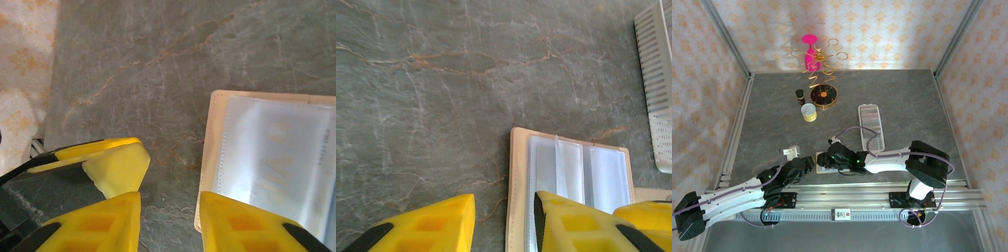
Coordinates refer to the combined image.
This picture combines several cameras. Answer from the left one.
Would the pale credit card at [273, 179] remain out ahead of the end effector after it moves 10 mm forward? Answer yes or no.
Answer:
yes
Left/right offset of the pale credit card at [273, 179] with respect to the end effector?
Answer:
right 57 mm
